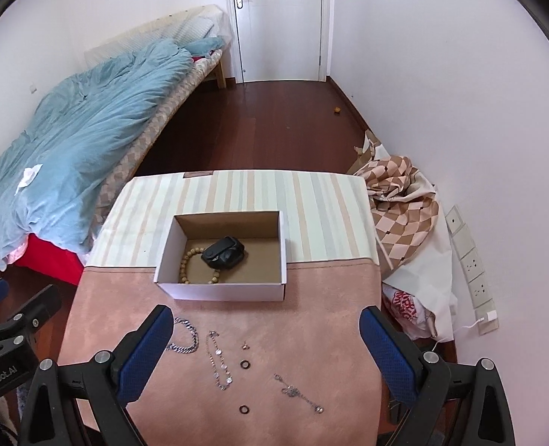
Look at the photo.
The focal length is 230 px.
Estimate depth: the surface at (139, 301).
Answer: about 33.4 centimetres
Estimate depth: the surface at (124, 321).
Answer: about 31.0 centimetres
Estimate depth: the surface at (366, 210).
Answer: about 46.5 centimetres
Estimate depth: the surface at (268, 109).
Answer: about 167.4 centimetres
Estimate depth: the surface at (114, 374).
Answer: about 5.1 centimetres
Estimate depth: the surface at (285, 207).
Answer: about 45.1 centimetres
